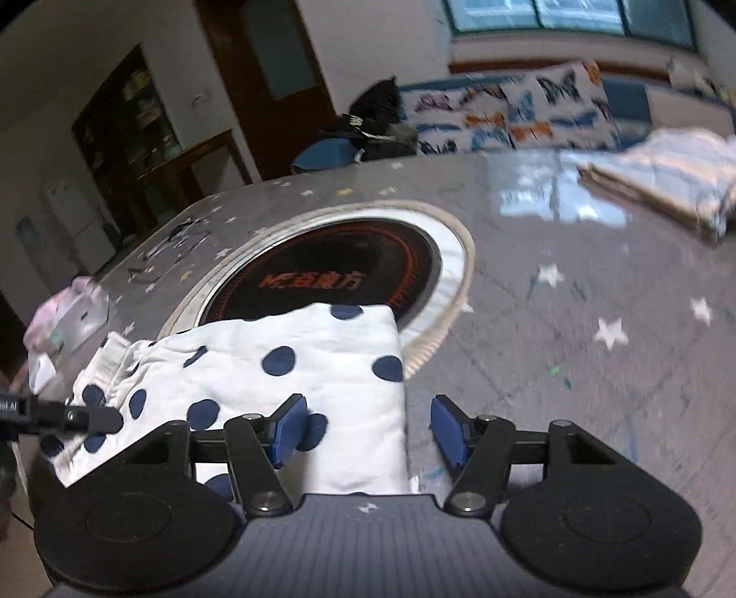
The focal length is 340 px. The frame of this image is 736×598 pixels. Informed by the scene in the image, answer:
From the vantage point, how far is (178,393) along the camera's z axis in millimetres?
190

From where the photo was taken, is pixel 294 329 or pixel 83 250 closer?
pixel 294 329

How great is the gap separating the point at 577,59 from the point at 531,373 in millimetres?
2575

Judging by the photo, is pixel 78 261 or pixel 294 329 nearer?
pixel 294 329

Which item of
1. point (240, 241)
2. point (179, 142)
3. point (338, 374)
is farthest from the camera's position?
point (179, 142)

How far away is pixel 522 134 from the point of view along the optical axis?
4.692 feet

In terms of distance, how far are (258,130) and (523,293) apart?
3020 millimetres

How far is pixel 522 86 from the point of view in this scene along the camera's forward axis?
1.33m

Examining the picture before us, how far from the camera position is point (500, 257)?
263mm

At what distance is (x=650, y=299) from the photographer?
0.18 metres

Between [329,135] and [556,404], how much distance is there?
1744 mm

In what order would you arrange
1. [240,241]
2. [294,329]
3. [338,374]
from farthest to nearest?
[240,241] > [294,329] > [338,374]

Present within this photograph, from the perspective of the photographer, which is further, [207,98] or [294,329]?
[207,98]

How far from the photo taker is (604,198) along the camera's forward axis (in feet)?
0.97

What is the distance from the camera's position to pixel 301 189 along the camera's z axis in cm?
55.7

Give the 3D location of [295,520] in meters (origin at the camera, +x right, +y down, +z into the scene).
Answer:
(-0.013, 0.036, 0.052)

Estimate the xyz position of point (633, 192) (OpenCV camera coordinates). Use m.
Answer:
(0.288, -0.137, 0.271)

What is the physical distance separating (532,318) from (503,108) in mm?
1740

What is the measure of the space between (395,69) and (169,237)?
1.93 meters

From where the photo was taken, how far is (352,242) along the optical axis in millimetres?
352

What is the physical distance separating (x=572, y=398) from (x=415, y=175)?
0.40 metres

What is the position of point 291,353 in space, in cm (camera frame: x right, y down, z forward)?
(-4.6, 2.1, 20.2)

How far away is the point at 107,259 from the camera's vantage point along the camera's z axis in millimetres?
3697
